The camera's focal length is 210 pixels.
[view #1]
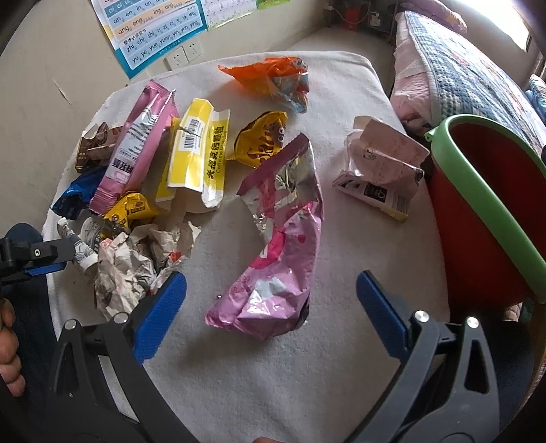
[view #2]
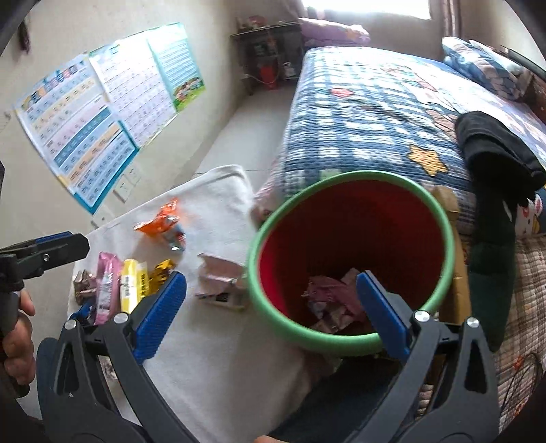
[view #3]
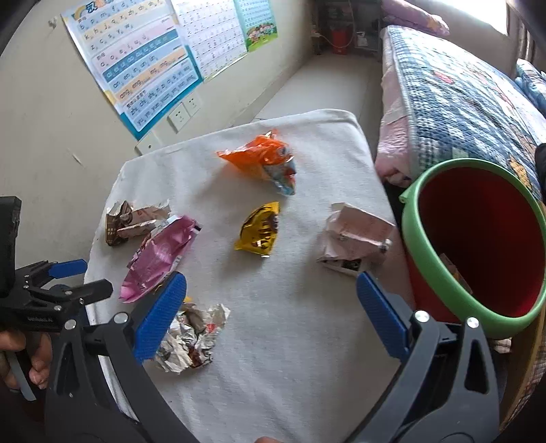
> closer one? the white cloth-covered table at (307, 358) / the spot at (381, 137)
the white cloth-covered table at (307, 358)
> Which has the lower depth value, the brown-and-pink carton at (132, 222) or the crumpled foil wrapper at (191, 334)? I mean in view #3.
the crumpled foil wrapper
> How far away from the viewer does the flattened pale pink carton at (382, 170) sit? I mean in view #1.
0.153 meters
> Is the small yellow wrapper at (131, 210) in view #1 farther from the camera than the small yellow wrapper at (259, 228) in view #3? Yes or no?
no
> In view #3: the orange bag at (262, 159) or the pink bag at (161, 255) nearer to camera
the pink bag
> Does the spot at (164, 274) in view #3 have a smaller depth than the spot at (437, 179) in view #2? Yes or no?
yes
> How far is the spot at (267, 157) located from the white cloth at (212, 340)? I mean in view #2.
1.095 meters
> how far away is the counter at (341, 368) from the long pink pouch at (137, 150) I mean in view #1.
0.255 meters
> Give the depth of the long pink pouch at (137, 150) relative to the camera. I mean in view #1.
0.160 meters
